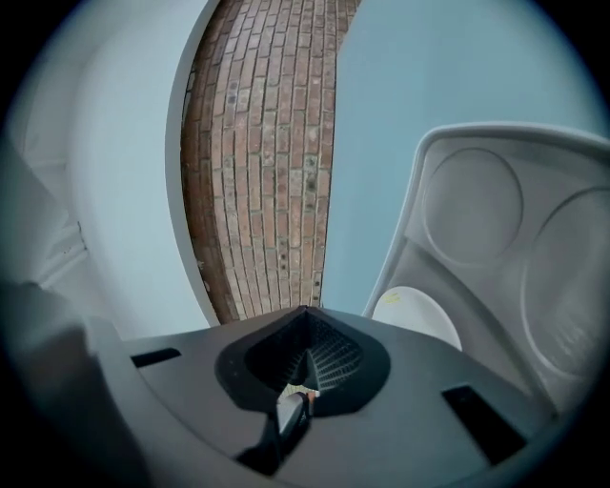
I want to know how far point [335, 297] is from the camera. In meters, please. No need to be exact. Digits only. 0.54
Depth of point [389, 275] from the viewer? In meters, please. No need to be exact. Digits only. 0.19
Which one is less deep in the scene, point [189, 175] or point [366, 272]? point [366, 272]
How far does the camera sit from point [195, 219]? In meters, please. No need to be exact. Digits only. 0.65
Report the depth value at point [292, 272]. In meters, please. No need to be exact. Digits only. 0.79
Report the point-to-point distance between point [195, 219] and point [292, 272]. In meters, please. No need to be exact. Digits only. 0.59
I'd like to know the distance between point [366, 272] and point [322, 207]. In meters, please. No need to be exact. Digits only. 0.43
